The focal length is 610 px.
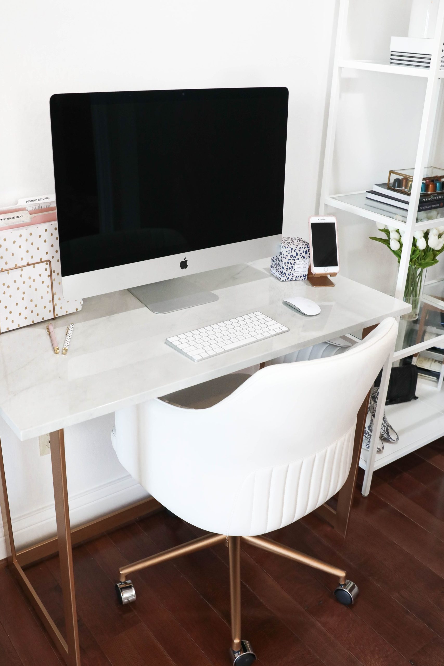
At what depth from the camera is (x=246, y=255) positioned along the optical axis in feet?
5.64

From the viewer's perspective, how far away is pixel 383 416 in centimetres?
216

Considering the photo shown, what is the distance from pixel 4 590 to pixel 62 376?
0.84 m

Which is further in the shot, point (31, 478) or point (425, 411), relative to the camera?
point (425, 411)

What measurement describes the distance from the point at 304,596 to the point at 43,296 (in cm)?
109

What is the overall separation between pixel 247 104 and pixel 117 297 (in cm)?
60

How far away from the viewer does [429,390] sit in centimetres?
254

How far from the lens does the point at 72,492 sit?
6.17ft

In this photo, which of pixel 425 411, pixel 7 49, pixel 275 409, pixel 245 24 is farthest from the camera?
pixel 425 411

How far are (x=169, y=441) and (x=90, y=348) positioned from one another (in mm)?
277

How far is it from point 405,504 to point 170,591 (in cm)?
87

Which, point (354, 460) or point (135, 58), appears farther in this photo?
point (354, 460)

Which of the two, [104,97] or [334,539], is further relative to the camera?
[334,539]

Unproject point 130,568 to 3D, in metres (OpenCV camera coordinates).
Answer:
(-0.25, 0.65, 1.68)

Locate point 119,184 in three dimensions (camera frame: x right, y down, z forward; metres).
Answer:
(-0.24, -0.34, 1.39)

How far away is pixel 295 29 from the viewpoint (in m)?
1.82

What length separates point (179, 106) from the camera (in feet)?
4.68

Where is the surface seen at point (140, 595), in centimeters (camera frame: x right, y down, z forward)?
(-23, 74, 170)

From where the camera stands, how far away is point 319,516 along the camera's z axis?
2.01 m

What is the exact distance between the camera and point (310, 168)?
6.70 ft

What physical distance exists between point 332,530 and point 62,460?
1.06m

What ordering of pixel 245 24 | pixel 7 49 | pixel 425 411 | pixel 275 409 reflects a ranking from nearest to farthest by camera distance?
pixel 275 409 < pixel 7 49 < pixel 245 24 < pixel 425 411

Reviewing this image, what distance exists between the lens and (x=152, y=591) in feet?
5.63
